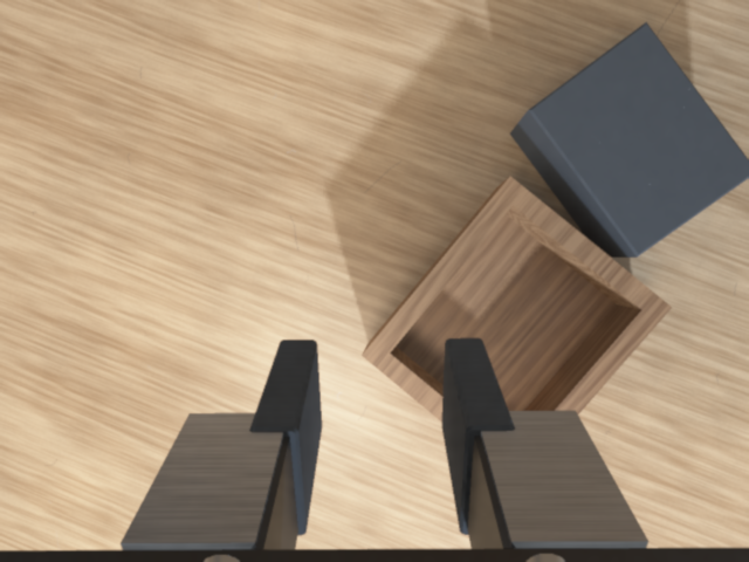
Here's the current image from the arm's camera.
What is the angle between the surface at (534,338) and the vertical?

90°

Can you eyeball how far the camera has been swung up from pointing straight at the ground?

4°

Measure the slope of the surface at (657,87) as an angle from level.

0°

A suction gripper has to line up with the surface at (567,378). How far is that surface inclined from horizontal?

90°

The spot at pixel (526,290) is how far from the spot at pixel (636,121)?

7.1cm

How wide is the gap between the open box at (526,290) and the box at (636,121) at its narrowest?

0.4cm

